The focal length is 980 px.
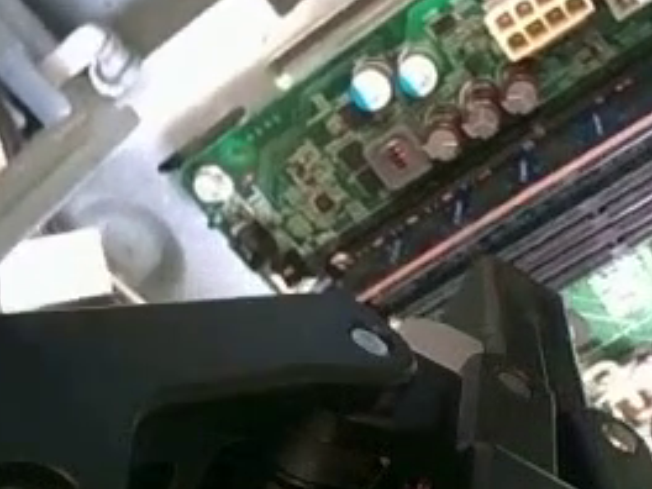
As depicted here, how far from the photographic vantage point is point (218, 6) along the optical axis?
0.680ft

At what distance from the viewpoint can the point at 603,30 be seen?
0.187 meters

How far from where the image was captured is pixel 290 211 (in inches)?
8.67

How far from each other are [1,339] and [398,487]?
0.046 m

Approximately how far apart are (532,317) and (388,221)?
0.072 meters

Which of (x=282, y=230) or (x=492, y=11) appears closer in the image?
(x=492, y=11)

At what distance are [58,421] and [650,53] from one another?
0.143 metres

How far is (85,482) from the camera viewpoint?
7.4cm

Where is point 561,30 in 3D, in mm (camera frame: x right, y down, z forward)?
(44, -40, 183)

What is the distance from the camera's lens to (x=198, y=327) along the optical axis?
0.100 metres

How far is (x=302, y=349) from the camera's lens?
4.16 inches

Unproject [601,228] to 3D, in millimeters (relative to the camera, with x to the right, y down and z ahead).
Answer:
(59, -4, 204)

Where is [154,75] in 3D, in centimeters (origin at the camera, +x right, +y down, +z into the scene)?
(-3.5, -3.5, 21.6)

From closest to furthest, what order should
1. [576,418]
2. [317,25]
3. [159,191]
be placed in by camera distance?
[576,418]
[317,25]
[159,191]

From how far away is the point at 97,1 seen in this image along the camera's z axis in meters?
0.221

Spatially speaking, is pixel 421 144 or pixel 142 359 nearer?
pixel 142 359

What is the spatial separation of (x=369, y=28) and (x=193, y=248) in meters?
0.071

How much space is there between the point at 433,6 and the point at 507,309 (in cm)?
7.9

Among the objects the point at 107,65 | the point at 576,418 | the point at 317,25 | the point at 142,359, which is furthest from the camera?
the point at 317,25

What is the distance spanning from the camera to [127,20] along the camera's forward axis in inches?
8.75

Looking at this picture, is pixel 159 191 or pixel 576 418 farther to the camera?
pixel 159 191

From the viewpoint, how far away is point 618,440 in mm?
118

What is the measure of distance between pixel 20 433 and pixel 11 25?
0.148 m
